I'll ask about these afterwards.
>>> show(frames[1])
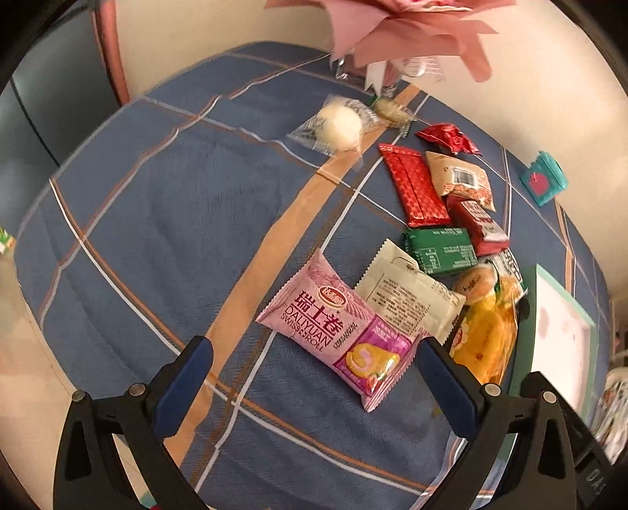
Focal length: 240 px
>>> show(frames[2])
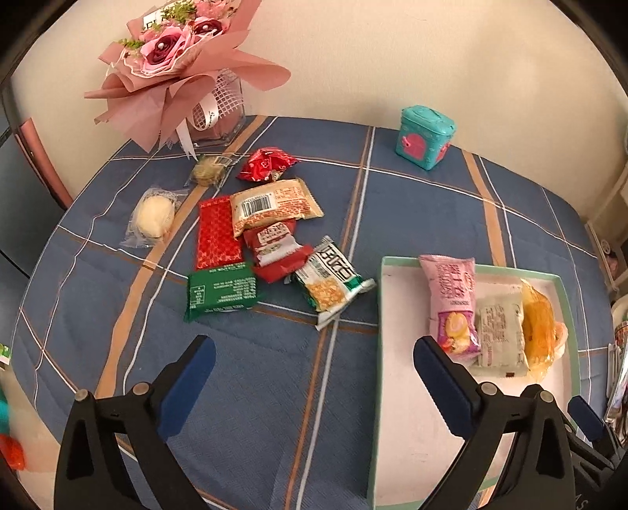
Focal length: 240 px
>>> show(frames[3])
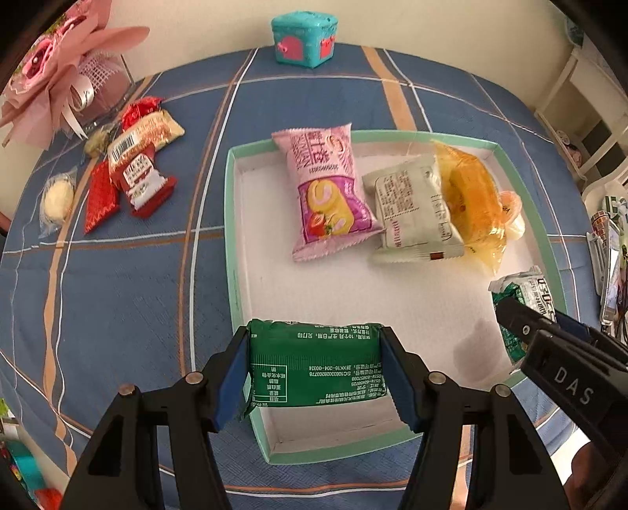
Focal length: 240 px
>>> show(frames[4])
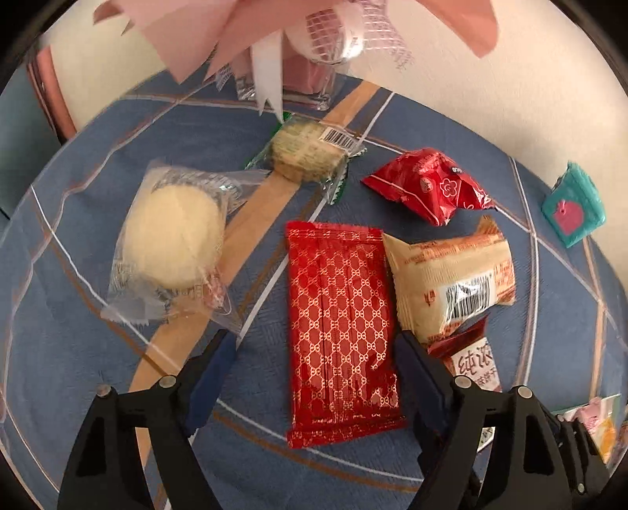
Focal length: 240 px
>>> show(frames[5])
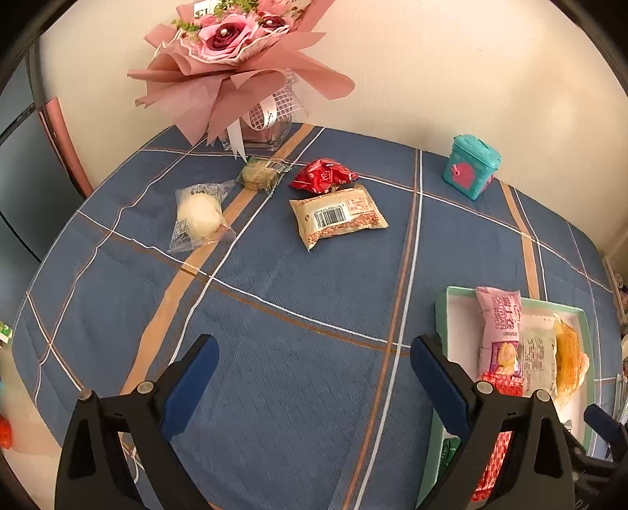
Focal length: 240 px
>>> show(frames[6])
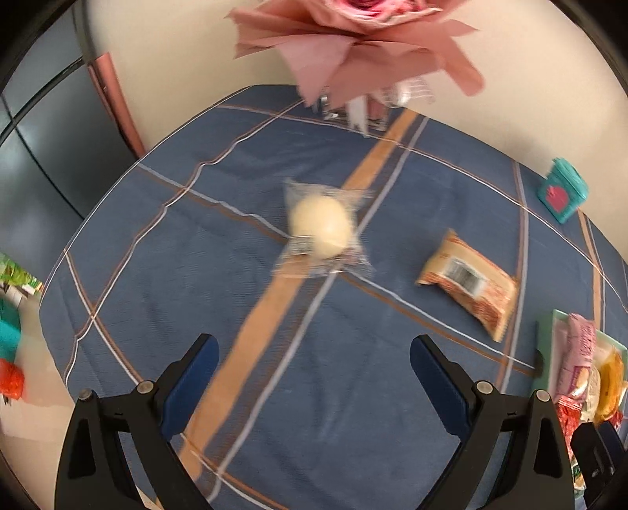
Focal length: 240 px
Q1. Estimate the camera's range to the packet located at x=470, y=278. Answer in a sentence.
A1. The packet located at x=470, y=278 sits 17.7 cm from the camera.

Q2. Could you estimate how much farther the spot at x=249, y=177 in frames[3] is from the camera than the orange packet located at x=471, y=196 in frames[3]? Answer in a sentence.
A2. The spot at x=249, y=177 in frames[3] is more remote from the camera than the orange packet located at x=471, y=196 in frames[3] by 4.2 cm.

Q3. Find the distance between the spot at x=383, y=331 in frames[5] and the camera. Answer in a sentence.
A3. The camera sees the spot at x=383, y=331 in frames[5] at a depth of 21.4 cm.

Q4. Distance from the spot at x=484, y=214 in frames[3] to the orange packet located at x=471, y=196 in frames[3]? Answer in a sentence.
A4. The 3D distance between the orange packet located at x=471, y=196 in frames[3] and the spot at x=484, y=214 in frames[3] comes to 2.0 cm.

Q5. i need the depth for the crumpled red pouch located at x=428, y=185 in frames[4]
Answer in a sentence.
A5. The crumpled red pouch located at x=428, y=185 in frames[4] appears at a camera distance of 12.3 cm.

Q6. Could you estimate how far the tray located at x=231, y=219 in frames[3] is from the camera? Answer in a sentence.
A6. The tray located at x=231, y=219 in frames[3] is at a depth of 15.7 cm.

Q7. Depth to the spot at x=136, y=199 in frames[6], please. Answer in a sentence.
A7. The spot at x=136, y=199 in frames[6] is at a depth of 28.6 cm.

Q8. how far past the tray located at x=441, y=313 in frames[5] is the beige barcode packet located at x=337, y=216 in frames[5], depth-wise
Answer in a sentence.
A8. Behind the tray located at x=441, y=313 in frames[5], at a greater camera distance, sits the beige barcode packet located at x=337, y=216 in frames[5], by 4.7 cm.

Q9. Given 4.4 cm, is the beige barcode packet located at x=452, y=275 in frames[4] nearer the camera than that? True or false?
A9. false

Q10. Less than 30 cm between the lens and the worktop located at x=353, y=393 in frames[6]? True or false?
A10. true

